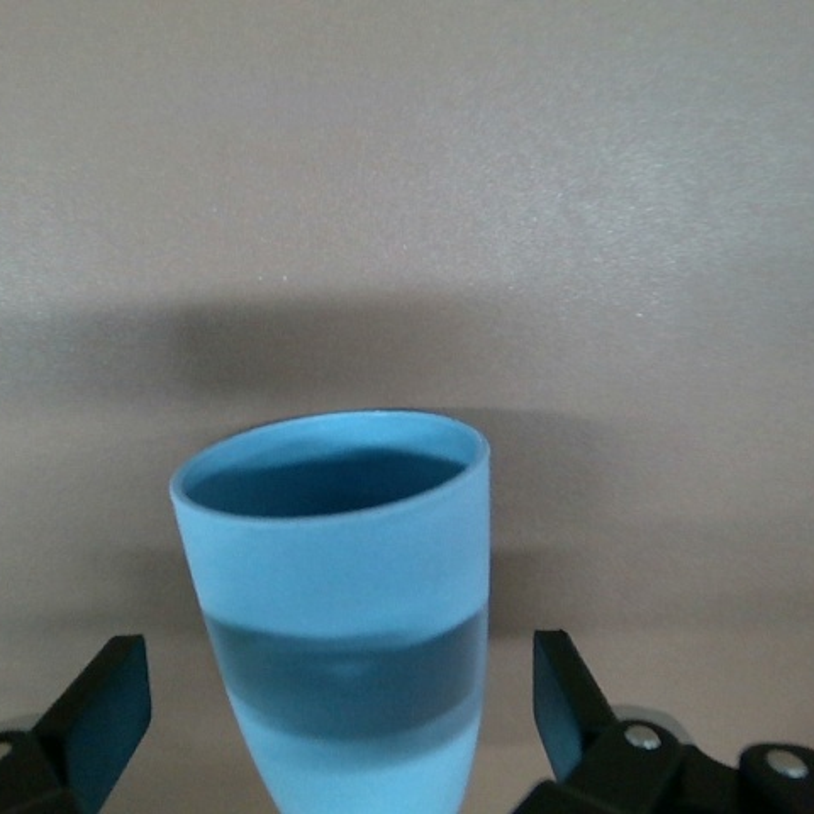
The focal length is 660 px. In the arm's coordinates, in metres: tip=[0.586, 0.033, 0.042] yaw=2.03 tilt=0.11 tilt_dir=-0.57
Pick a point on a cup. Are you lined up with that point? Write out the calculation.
Cup: at (340, 558)
Going straight down, the gripper lands at: (342, 648)
Offset right in the picture ≈ 0.004 m
Offset up in the picture ≈ 0.035 m
Picture right, in the arm's axes = (cos(yaw), sin(yaw)) = (cos(2.03), sin(2.03)) = (-0.443, 0.896)
Picture up, in the arm's axes = (-sin(yaw), cos(yaw)) = (-0.896, -0.443)
Move = offset right · picture right + offset up · picture up = 0.004 · (-0.443, 0.896) + 0.035 · (-0.896, -0.443) = (-0.033, -0.012) m
Target = tip + move = (0.586, 0.033) + (-0.033, -0.012) = (0.553, 0.021) m
Length of the move = √((-0.033)² + (-0.012)²) = 0.035 m
Lined up (within 0.02 m)? 0.035 ≥ 0.02, so no
